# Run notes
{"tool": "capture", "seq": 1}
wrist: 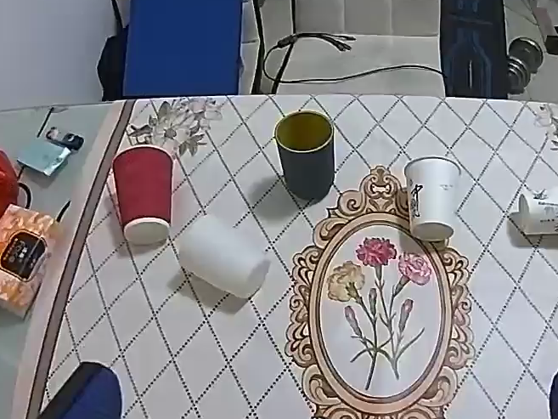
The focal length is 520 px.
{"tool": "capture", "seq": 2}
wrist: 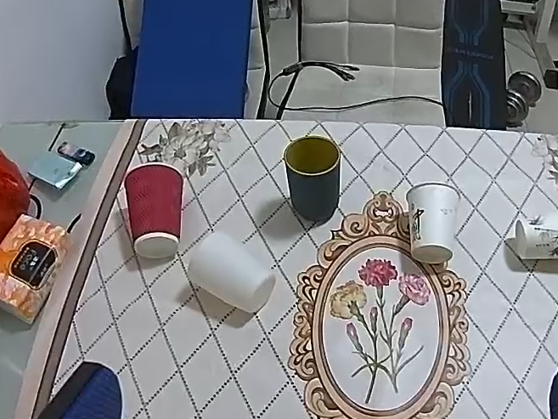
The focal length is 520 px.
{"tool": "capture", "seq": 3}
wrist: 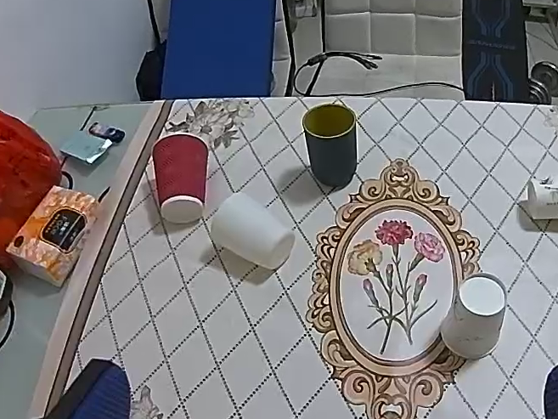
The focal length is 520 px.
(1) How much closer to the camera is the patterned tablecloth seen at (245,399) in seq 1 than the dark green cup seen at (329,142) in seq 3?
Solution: 140 millimetres
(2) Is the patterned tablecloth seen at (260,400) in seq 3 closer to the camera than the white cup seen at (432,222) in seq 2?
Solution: yes
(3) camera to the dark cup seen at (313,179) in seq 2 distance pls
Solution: approx. 647 millimetres
